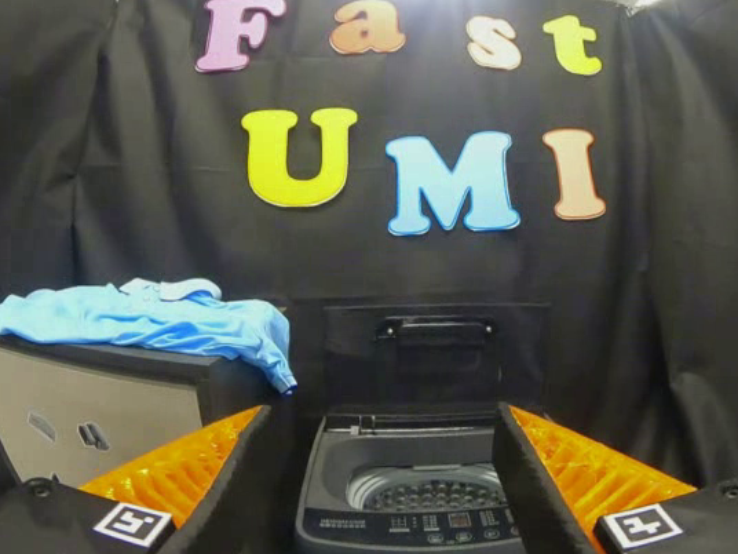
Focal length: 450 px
Query: Find the light blue garment. Give the pixel, then the depth in mm.
Result: (143, 317), 460 millimeters
Query: Give a pixel on the cabinet, and its distance along the optical axis in mm.
Result: (97, 411), 406 millimeters
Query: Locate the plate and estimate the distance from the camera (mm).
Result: There isn't a plate in this view.
